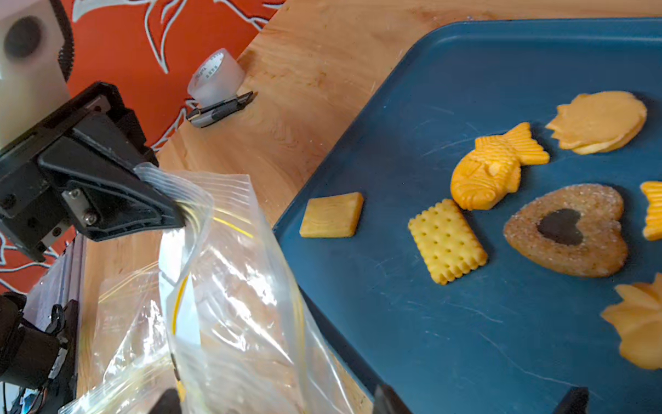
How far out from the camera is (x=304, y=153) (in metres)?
0.405

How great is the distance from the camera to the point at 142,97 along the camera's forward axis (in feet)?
2.095

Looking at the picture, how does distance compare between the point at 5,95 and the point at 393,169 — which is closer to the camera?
the point at 5,95

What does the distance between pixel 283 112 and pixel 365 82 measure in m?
0.120

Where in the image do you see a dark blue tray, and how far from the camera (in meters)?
[503, 64], 0.308 meters

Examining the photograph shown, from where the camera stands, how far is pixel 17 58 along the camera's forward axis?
0.142m

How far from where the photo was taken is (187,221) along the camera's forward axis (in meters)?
0.185

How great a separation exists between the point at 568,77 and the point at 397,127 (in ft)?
0.398

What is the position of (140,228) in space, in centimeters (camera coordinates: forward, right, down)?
(19.9, -11.0, 1.2)

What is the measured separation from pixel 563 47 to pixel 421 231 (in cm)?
16.1

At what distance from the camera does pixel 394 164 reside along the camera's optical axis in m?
0.316

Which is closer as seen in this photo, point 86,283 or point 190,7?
point 86,283

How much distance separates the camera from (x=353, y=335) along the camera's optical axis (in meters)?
0.259

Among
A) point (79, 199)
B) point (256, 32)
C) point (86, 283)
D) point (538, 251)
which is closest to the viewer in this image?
point (79, 199)

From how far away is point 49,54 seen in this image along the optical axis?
0.155 meters

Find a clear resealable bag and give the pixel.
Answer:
(247, 319)

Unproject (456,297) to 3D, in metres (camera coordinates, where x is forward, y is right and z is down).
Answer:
(0.235, 0.073, 0.050)

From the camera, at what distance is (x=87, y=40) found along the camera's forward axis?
0.564m

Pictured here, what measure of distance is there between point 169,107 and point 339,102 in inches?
16.28
